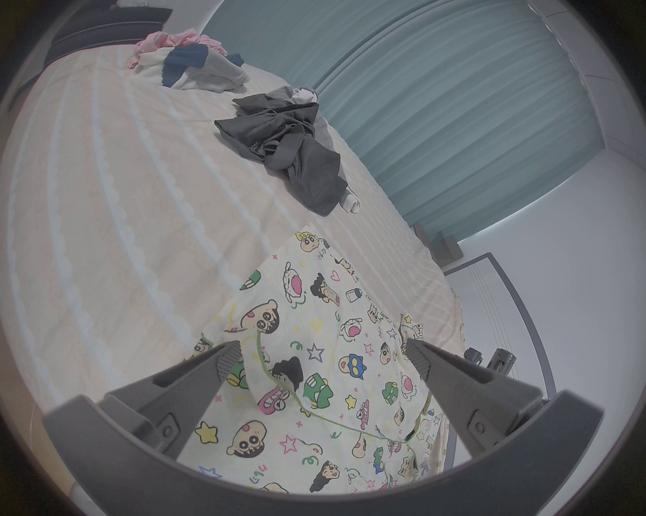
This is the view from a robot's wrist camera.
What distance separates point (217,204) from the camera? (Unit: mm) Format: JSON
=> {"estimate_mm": 215}
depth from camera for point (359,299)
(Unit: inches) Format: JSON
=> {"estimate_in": 12.8}
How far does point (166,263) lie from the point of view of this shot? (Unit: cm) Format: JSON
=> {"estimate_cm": 14.3}
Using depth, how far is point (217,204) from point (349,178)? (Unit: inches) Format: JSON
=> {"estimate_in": 23.0}
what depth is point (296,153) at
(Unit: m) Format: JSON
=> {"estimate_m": 0.304}
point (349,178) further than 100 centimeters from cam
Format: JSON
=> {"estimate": false}
